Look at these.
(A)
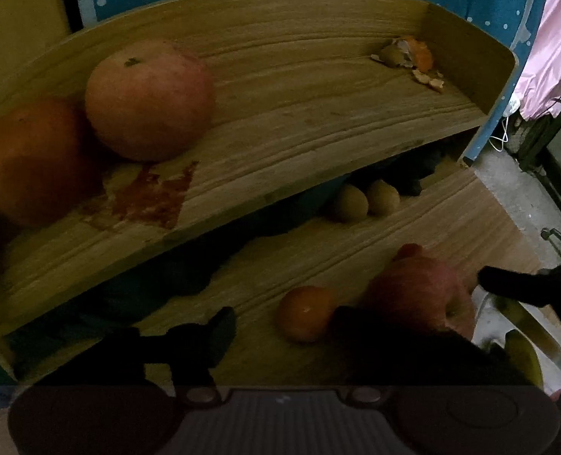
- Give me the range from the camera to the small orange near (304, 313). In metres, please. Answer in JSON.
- {"answer_m": 0.145}
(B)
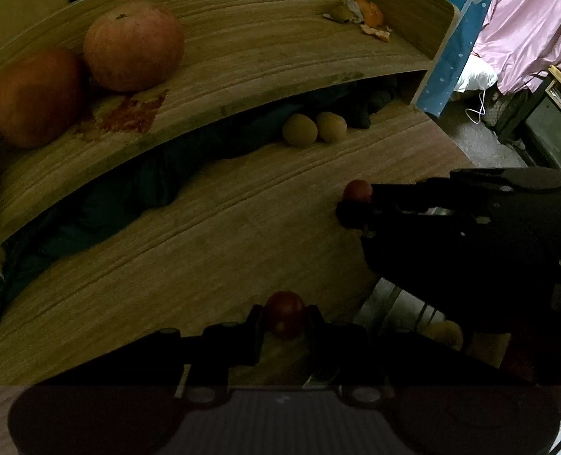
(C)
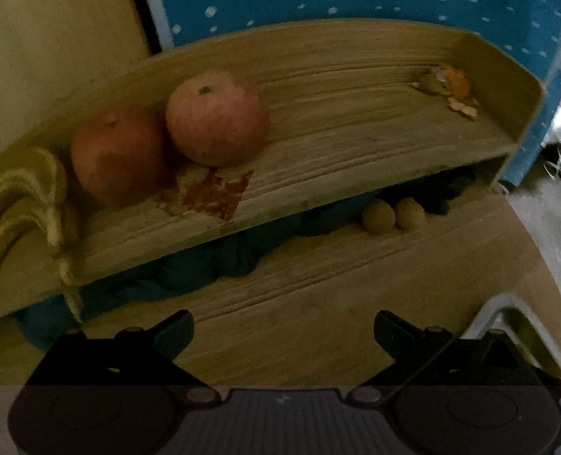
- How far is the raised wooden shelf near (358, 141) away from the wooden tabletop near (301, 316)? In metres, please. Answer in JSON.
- {"answer_m": 0.133}
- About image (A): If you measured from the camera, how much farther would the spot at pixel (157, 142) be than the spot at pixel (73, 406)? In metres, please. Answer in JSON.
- {"answer_m": 0.073}
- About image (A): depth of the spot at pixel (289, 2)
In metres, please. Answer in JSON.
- {"answer_m": 0.146}
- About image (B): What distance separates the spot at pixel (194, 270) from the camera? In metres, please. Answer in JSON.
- {"answer_m": 0.174}
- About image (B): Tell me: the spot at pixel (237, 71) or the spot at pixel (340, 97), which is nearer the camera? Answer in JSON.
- {"answer": "spot at pixel (237, 71)"}
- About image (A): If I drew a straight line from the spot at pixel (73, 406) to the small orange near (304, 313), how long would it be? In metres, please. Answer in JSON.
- {"answer_m": 0.120}
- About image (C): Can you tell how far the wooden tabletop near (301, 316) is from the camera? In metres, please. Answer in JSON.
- {"answer_m": 0.197}
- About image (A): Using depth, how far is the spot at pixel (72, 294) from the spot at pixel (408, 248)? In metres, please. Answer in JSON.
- {"answer_m": 0.203}
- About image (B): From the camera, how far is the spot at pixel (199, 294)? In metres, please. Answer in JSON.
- {"answer_m": 0.168}
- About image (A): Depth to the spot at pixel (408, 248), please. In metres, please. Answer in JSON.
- {"answer_m": 0.178}
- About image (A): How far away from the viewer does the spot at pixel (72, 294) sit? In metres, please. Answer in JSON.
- {"answer_m": 0.107}
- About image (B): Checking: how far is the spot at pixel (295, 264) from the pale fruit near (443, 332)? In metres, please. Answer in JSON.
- {"answer_m": 0.107}
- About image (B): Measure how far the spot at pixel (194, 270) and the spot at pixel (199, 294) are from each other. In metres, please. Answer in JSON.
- {"answer_m": 0.017}
